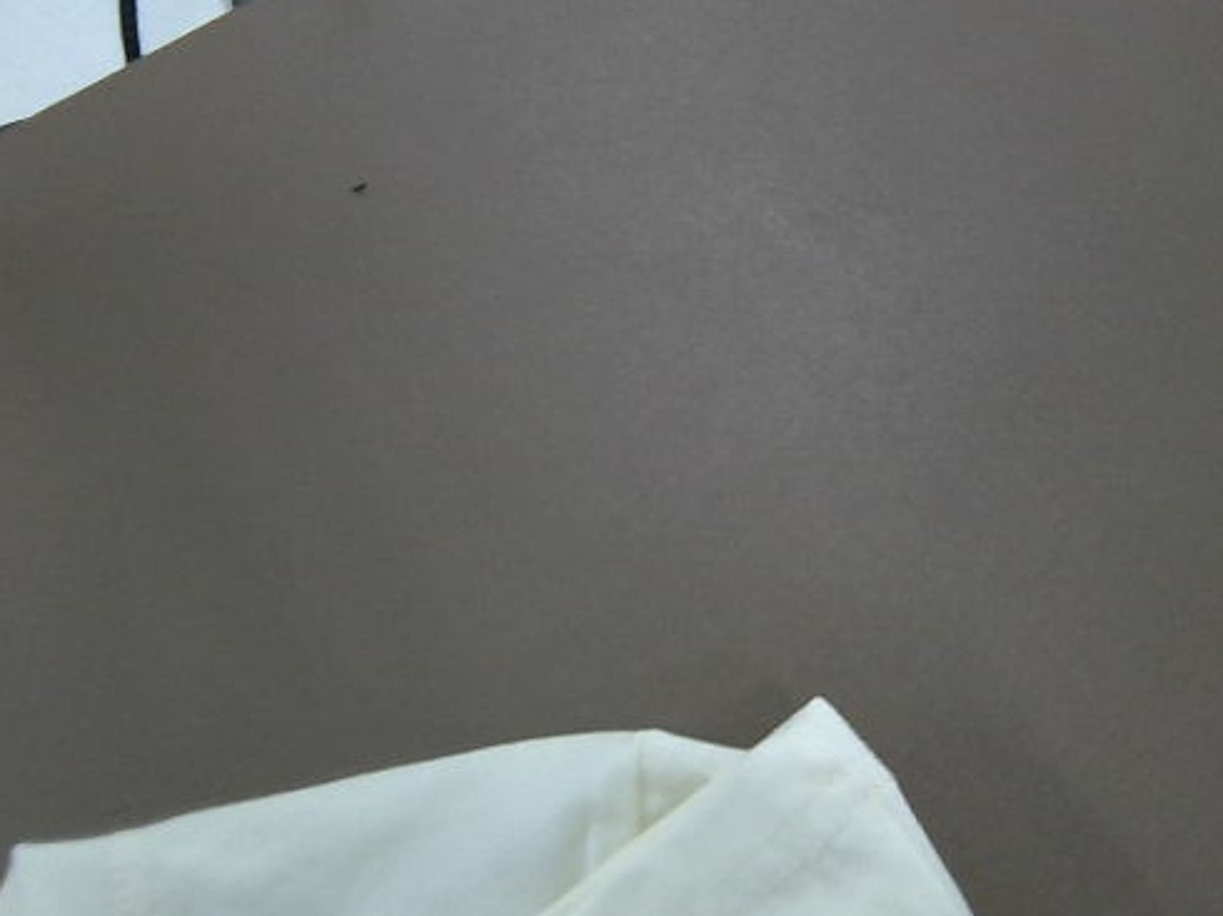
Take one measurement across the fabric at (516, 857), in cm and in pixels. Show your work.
True size ~ 19.1 cm
Edges: (11, 857), (937, 857)
Size in pixels = 937 - 11 = 926 px
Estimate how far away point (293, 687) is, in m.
0.250
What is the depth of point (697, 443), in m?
0.257
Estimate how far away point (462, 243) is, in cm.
28.8
